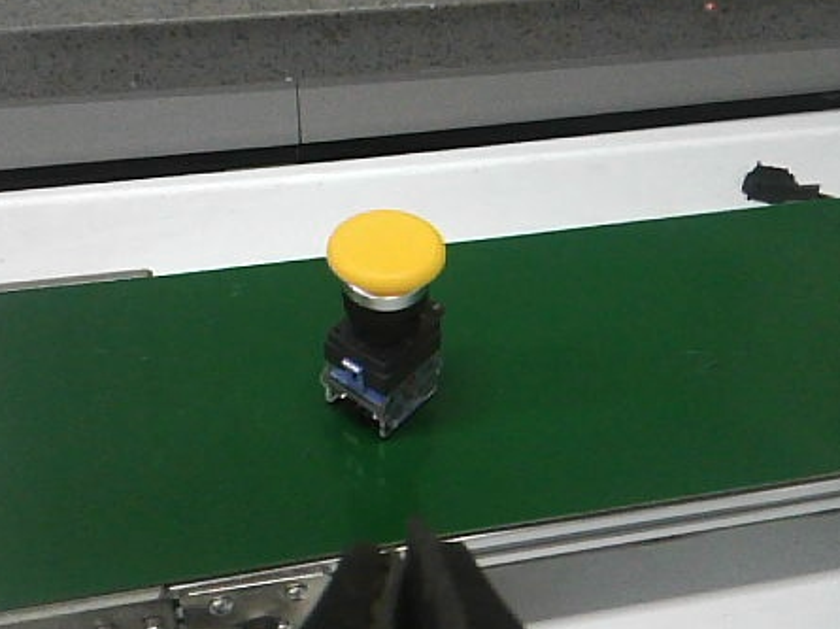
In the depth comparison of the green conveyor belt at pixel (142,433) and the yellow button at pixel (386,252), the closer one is the yellow button.
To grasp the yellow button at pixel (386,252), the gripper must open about 3.6cm.
